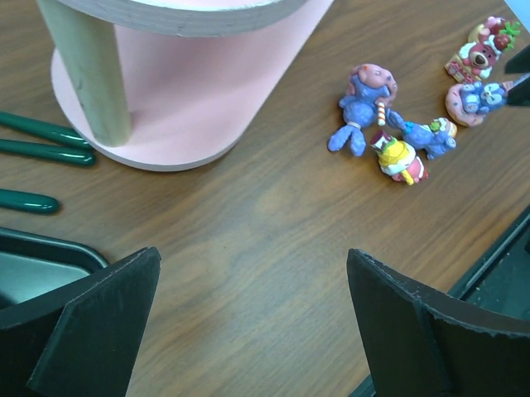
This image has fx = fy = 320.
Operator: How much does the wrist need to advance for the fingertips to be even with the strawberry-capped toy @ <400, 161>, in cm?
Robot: 17.8 cm
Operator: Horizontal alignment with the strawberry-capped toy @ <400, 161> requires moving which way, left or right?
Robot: Right
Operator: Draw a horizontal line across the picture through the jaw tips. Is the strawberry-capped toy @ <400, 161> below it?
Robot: No
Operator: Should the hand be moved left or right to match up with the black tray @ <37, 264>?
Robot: Left
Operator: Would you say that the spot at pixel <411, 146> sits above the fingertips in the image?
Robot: Yes
